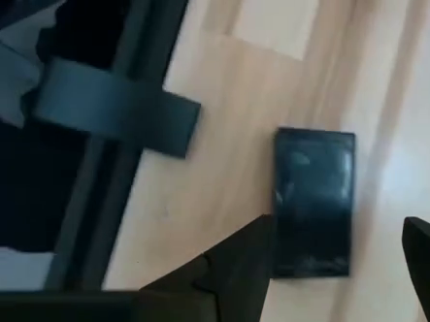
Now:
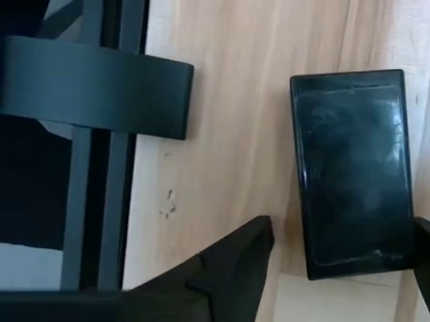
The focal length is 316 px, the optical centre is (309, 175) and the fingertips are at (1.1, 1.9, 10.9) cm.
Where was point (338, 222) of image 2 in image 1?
[297, 237]
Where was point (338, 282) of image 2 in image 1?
[289, 284]
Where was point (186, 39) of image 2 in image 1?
[199, 83]
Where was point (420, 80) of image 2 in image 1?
[366, 142]
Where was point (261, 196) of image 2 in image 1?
[239, 210]
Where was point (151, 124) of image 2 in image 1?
[162, 143]
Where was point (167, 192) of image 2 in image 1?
[162, 197]
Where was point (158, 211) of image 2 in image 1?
[152, 212]
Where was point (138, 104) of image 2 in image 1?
[154, 127]
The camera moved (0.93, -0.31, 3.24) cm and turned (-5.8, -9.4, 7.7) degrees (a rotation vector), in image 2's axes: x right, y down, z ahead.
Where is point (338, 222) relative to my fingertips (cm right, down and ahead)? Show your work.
Same point in image 1: (297, 237)
Lens distortion: small
With the camera's turn undone = (297, 237) rotated by (5.8, 9.4, -7.7) degrees = (355, 202)
Parallax in y = 202 − 222 = -20 px
Pixels from centre = 202 − 175 = 27 px
Depth = (focal length × move down − pixels from centre × move ahead) ÷ parallax = (316 × (-0.31) − 27 × 3.24) ÷ (-20) = (-97.96 − 87.48) ÷ (-20) = -185.44 ÷ (-20) = 9.3 cm
Right of the camera = (x − centre x) × depth ÷ focal length = (338 − 309) × 9.3 ÷ 316 = 0.9 cm
Down from the camera = (y − centre y) × depth ÷ focal length = (222 − 175) × 9.3 ÷ 316 = 1.4 cm
From the fingertips = (right, down, depth) − fingertips = (0.9, 1.4, 9.3) − (1.1, 1.9, 10.9) = (-0.2, -0.5, -1.6) cm
Between the fingers? yes
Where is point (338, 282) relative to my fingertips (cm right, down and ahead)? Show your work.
Same point in image 1: (289, 284)
Lens distortion: small
With the camera's turn undone = (289, 284) rotated by (5.8, 9.4, -7.7) degrees = (353, 248)
Parallax in y = 248 − 282 = -34 px
Pixels from centre = 248 − 175 = 73 px
Depth = (focal length × move down − pixels from centre × move ahead) ÷ parallax = (316 × (-0.31) − 73 × 3.24) ÷ (-34) = (-97.96 − 236.52) ÷ (-34) = -334.48 ÷ (-34) = 9.8 cm
Right of the camera = (x − centre x) × depth ÷ focal length = (338 − 309) × 9.8 ÷ 316 = 0.9 cm
Down from the camera = (y − centre y) × depth ÷ focal length = (282 − 175) × 9.8 ÷ 316 = 3.3 cm
From the fingertips = (right, down, depth) − fingertips = (0.9, 3.3, 9.8) − (1.1, 1.9, 10.9) = (-0.2, 1.4, -1.1) cm
Between the fingers? maybe
